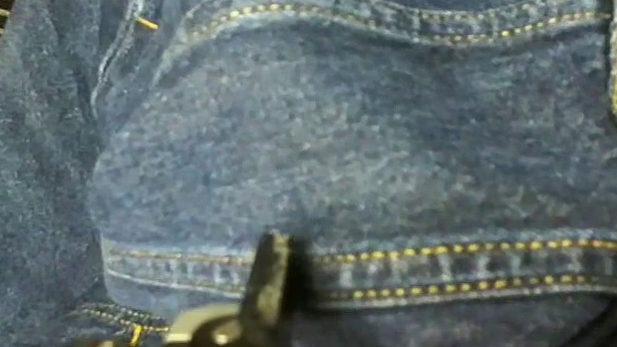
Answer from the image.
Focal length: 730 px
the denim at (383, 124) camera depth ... 15.2cm
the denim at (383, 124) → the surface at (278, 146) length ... 2.3cm
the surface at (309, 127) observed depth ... 15.5cm
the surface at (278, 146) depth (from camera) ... 15.8cm
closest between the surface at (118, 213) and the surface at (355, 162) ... The surface at (355, 162)
